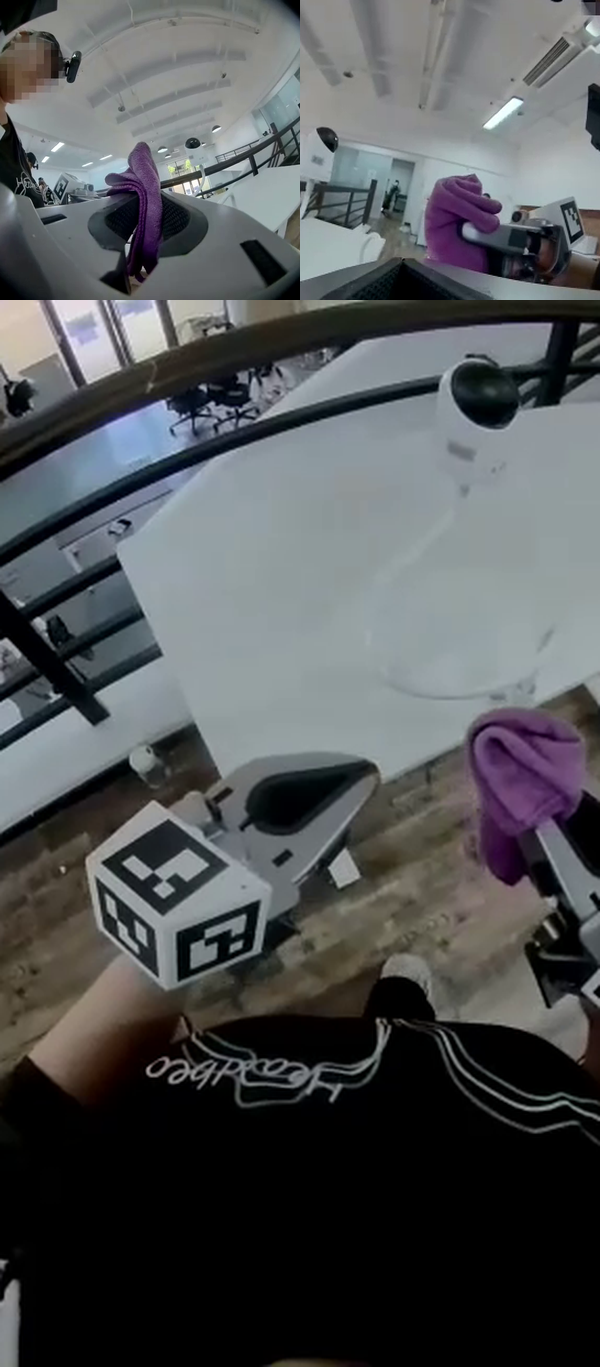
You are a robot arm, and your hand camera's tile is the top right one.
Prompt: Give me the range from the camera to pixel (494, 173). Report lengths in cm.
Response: ~501.8 centimetres.

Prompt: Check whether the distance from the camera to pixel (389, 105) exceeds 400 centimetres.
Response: Yes.

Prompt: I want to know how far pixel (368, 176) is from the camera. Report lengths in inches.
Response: ~226.0 inches.

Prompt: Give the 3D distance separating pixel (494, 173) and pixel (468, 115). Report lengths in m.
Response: ~1.843 metres.

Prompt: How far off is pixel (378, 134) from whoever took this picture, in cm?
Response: ~456.4 centimetres.

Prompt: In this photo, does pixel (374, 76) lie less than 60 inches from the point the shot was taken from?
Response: No.

